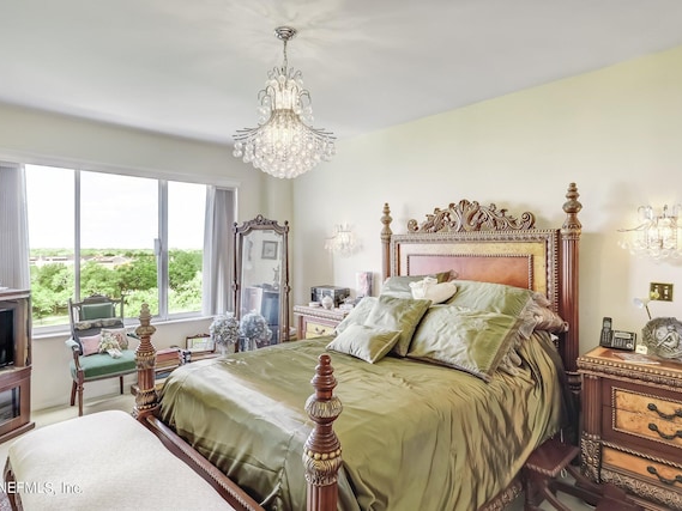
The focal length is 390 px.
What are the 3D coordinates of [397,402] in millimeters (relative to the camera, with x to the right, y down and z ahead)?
(245, 642, 1715)

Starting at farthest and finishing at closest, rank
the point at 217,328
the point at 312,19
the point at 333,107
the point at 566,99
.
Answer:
the point at 217,328 > the point at 333,107 > the point at 566,99 > the point at 312,19

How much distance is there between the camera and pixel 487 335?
225 cm

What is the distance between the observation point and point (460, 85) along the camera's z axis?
118 inches

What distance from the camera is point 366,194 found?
4.30 metres

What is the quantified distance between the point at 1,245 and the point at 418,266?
12.2 feet

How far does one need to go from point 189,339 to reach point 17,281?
1.69 metres

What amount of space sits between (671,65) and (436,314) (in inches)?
83.9

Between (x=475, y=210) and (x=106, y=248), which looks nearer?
(x=475, y=210)

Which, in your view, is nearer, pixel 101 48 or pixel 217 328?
pixel 101 48

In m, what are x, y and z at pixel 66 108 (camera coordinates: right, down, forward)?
(-2.40, -1.29, 3.38)

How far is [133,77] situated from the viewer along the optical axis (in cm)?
277

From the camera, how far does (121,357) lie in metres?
3.51

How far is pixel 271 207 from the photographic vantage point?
5097 mm

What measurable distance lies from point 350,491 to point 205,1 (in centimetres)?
224

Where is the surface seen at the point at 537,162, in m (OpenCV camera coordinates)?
(1.52, -0.72, 3.06)

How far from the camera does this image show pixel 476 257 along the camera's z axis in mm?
3220

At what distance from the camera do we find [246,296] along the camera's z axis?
4.53 meters

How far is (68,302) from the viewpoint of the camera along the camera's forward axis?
3.65m

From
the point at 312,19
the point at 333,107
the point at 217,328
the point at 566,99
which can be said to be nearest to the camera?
the point at 312,19

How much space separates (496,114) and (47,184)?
414 cm

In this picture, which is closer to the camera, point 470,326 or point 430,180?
point 470,326

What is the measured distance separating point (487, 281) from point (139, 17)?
2879 mm
